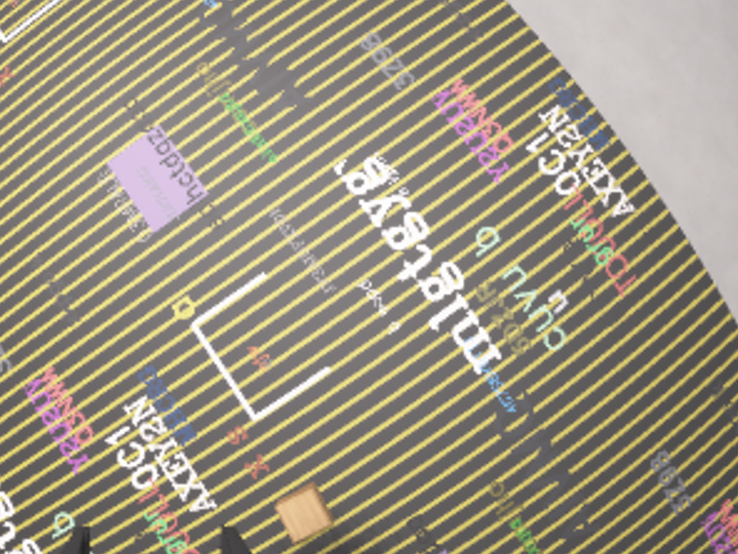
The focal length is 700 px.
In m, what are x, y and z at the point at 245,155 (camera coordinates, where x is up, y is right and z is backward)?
(0.074, -0.074, -0.419)

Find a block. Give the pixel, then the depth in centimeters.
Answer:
[305, 512], 37.1 centimeters

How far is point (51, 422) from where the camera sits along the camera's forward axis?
0.394 m

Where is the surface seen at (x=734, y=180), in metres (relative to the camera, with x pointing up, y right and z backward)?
(0.169, 0.657, -1.132)

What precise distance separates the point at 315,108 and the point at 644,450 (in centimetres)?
29.0

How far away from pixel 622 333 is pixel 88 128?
35.9 centimetres

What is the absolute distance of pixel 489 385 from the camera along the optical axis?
0.407 m

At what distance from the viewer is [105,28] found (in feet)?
1.402

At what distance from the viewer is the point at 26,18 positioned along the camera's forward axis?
427 millimetres

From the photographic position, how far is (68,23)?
1.402 feet

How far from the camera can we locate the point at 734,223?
1.122m

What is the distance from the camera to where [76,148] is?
1.365 ft

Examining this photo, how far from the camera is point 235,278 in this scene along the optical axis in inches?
16.11

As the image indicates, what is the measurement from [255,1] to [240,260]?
173 millimetres
